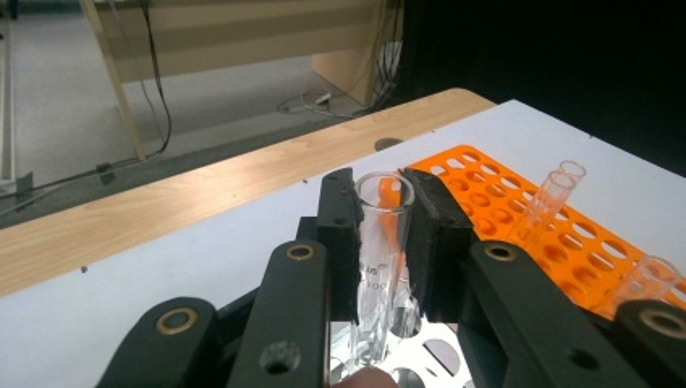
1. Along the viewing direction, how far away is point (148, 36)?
Around 120.6 cm.
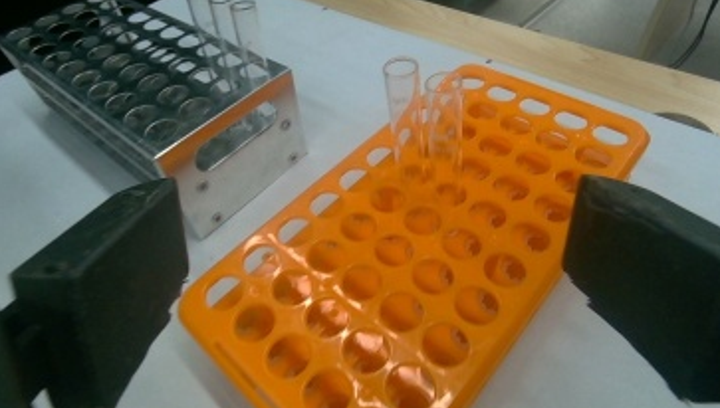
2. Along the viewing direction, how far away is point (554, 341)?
Around 22.0 cm.
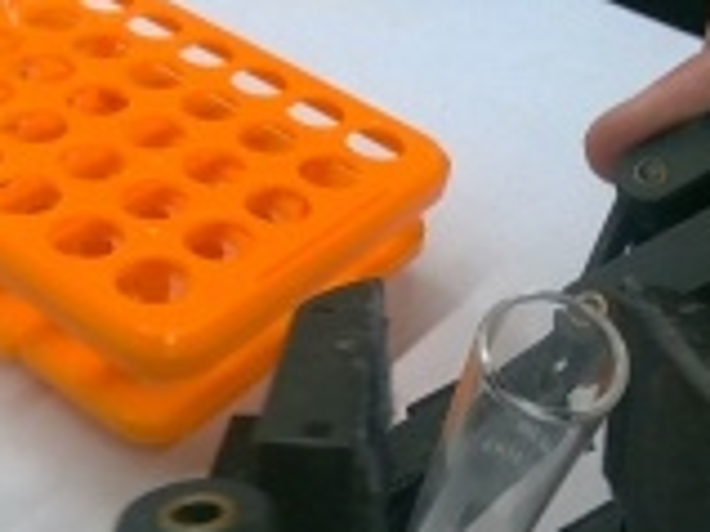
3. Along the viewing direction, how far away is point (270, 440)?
Around 7.7 cm.
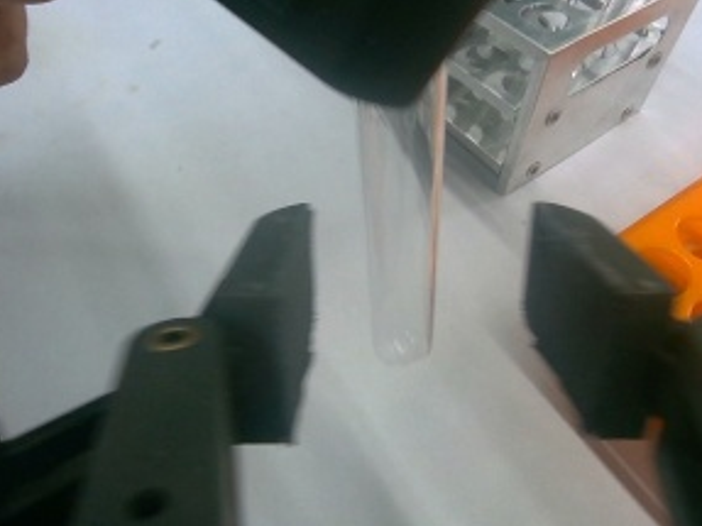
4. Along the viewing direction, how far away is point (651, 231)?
Around 16.5 cm.
